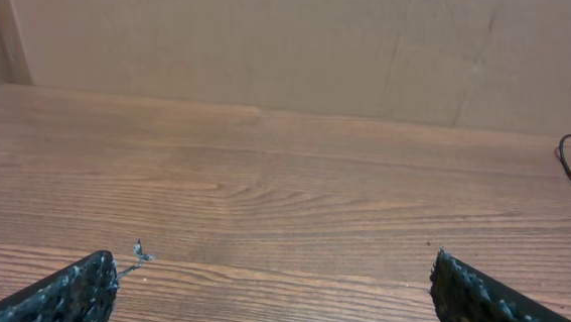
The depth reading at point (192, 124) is 53.6 cm.
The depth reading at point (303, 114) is 60.9 cm.
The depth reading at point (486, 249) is 34.9 cm.
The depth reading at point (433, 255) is 33.5 cm.
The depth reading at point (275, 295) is 28.0 cm.
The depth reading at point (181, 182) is 40.1 cm.
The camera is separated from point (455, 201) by 41.9 cm.
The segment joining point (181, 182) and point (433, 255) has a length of 29.4 cm.
